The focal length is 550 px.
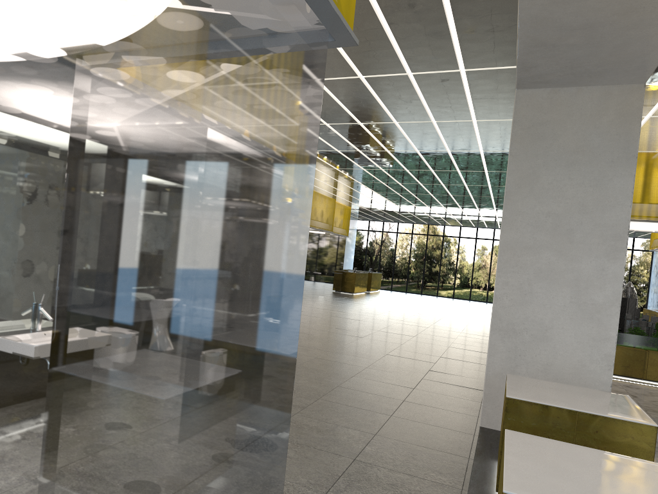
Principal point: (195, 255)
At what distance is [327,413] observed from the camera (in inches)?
340

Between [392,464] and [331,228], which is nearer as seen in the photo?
[392,464]

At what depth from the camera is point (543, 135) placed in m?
8.44

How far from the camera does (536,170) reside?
334 inches

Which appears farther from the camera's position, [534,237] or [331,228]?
[331,228]

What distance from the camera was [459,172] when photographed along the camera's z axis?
19.8 meters

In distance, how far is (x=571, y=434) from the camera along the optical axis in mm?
5631

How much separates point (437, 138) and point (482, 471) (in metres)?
10.3

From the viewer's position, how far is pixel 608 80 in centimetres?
784

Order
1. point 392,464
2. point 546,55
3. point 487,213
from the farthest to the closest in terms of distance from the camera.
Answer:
point 487,213
point 546,55
point 392,464

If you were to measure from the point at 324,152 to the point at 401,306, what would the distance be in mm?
16195

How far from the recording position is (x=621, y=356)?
47.3 feet

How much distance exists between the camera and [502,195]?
24.5 m

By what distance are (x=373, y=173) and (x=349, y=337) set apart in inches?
306

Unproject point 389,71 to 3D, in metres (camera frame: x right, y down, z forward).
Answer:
(3.52, -3.33, 9.91)

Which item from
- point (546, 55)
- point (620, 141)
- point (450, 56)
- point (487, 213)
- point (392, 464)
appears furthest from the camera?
point (487, 213)

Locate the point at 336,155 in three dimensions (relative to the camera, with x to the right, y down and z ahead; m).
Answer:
(4.83, -3.40, 18.78)

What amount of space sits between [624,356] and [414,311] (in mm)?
14378

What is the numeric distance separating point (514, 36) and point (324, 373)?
274 inches

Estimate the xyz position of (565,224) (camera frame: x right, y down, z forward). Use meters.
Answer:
(5.58, -0.47, 8.27)

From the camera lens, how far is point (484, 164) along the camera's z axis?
17974 mm

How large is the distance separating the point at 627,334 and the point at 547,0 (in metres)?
12.8

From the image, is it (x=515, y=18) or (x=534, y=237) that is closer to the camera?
(x=515, y=18)
